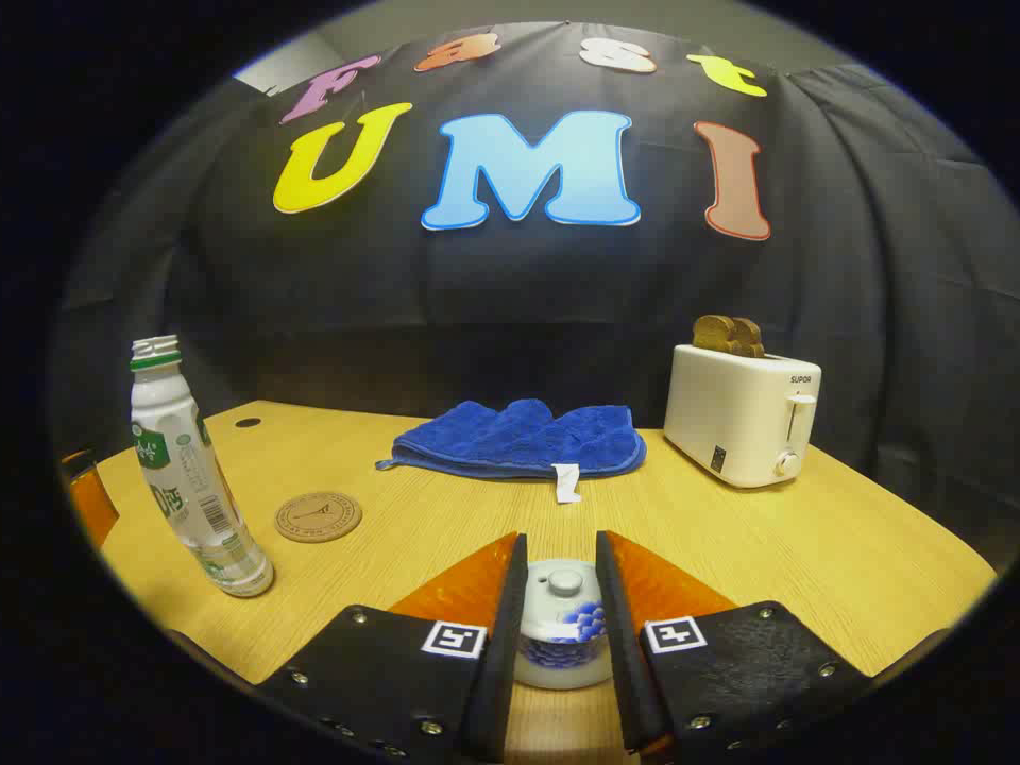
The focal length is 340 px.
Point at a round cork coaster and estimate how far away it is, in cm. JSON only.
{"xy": [319, 516], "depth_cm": 22.5}
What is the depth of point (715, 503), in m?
0.29
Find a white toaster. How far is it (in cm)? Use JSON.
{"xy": [743, 412], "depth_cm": 30.7}
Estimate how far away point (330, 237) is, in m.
0.47
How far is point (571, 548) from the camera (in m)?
0.23
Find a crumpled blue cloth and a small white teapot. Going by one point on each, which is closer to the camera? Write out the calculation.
Crumpled blue cloth: pixel (520, 438), depth ≈ 38.4 cm
Small white teapot: pixel (562, 627), depth ≈ 8.9 cm
Depths: 8.9 < 38.4
Closer: small white teapot
